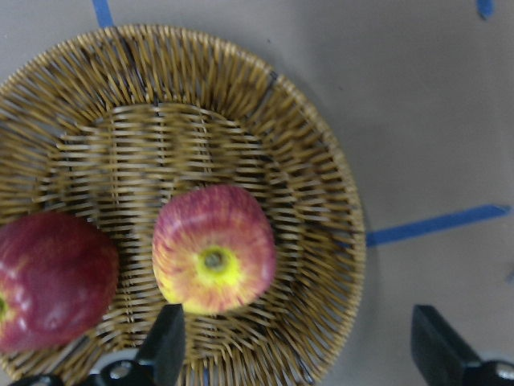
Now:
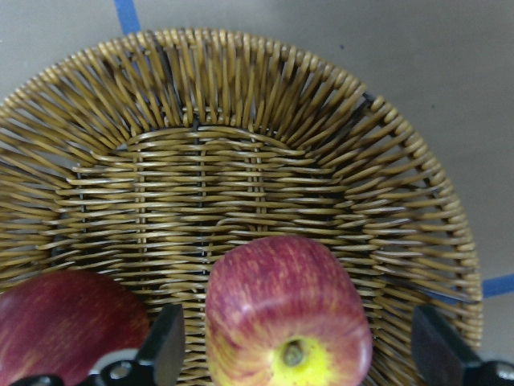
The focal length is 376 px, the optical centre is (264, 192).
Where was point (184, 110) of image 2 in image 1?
[146, 89]
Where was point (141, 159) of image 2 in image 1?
[114, 129]
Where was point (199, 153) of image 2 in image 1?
[159, 125]
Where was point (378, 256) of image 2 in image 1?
[299, 206]
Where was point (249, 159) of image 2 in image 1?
[197, 129]
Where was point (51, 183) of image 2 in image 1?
[44, 148]
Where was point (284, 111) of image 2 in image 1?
[220, 89]
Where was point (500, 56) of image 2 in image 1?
[391, 47]
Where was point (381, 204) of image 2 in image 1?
[296, 163]
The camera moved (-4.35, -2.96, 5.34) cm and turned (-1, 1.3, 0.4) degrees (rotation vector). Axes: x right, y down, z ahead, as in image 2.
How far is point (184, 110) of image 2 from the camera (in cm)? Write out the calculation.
Match in image 1: (146, 89)
Lens distortion: small
With the camera's turn undone = (146, 89) rotated by (1, -1.3, -0.4) degrees = (135, 82)
Shift in x = 135 - 184 = -49 px
Pixels from centre = 135 - 264 = -129 px
Depth = (focal length × move right - pixels from centre × move ahead) / shift = (376 × (-4.35) - (-129) × 5.34) / (-49) = (-1635.6 - (-688.86)) / (-49) = -946.74 / (-49) = 19.3 cm
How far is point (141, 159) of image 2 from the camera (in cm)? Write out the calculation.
Match in image 1: (114, 129)
Lens distortion: small
With the camera's turn undone = (114, 129) rotated by (1, -1.3, -0.4) degrees = (103, 123)
Shift in x = 103 - 141 = -38 px
Pixels from centre = 103 - 264 = -161 px
Depth = (focal length × move right - pixels from centre × move ahead) / shift = (376 × (-4.35) - (-161) × 5.34) / (-38) = (-1635.6 - (-859.74)) / (-38) = -775.86 / (-38) = 20.4 cm
